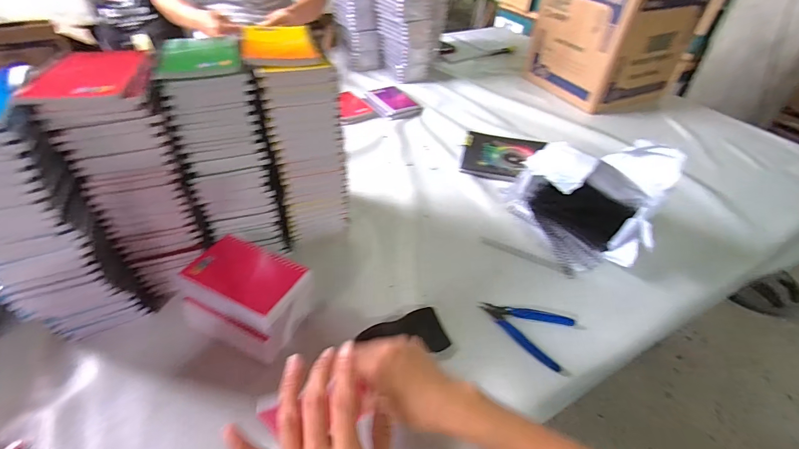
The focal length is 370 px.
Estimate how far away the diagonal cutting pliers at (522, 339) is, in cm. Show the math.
Edge pixels: (480, 304), (562, 371)
Physical span across the line of sight ≈ 14.2 cm
Apparent span = √((562 - 480)² + (371 - 304)²) = 106 px
Depth = focal length · physical span / apparent span = 370 · 14.2 / 106 = 49.6 cm
